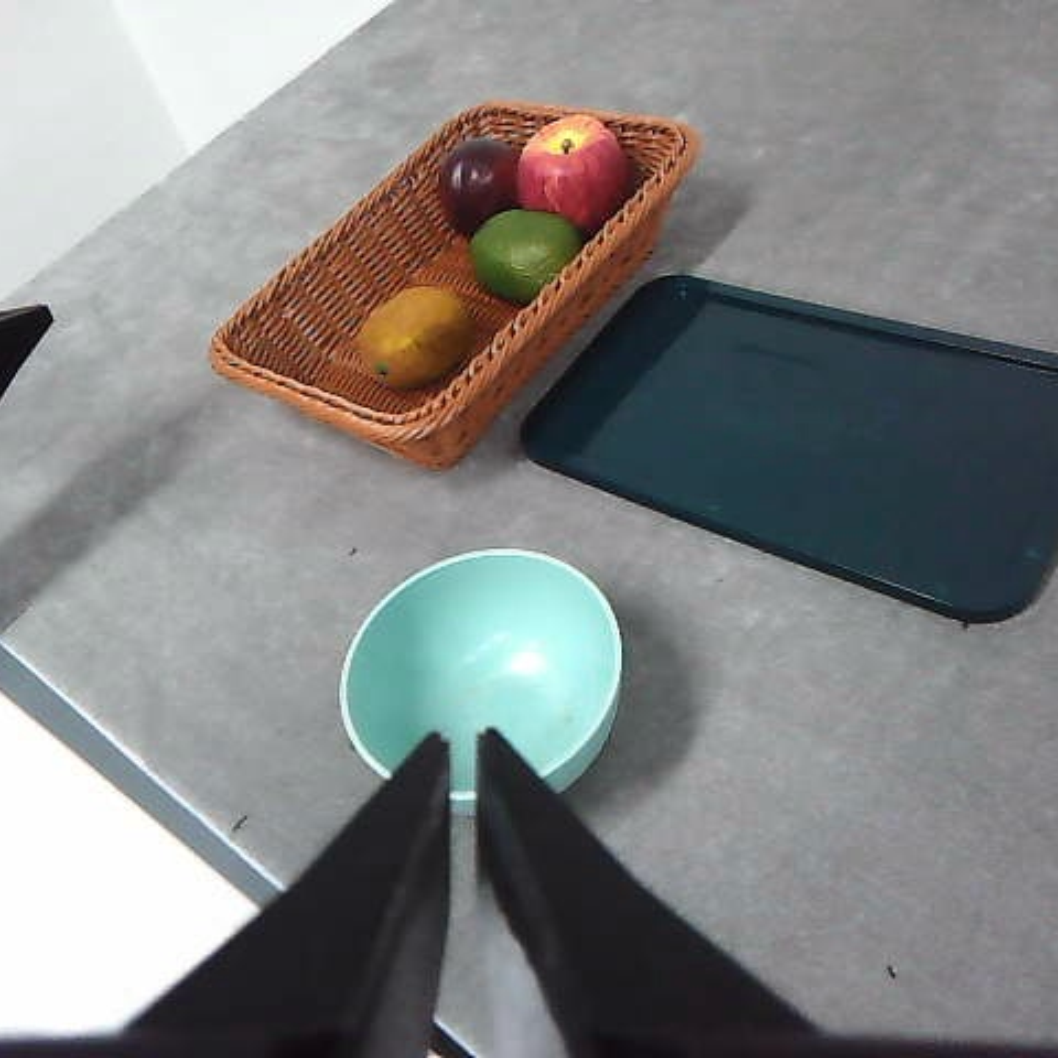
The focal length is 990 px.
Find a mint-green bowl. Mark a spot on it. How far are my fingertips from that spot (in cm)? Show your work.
Where the fingertips would meet: at (466, 765), depth ≈ 12.3 cm
Mint-green bowl: at (501, 640), depth ≈ 46.1 cm
Forward = object depth - fingertip depth = 46.1 - 12.3 = 33.8 cm
Right of the fingertips ≈ 1.9 cm
Down from the fingertips ≈ 2.3 cm
Total distance = sqrt(forward^2 + right^2 + down^2) = sqrt(33.8^2 + 1.9^2 + 2.3^2) = 33.9 cm
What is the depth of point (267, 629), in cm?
52.8
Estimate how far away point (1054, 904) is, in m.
0.347
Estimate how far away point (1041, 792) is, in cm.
37.2
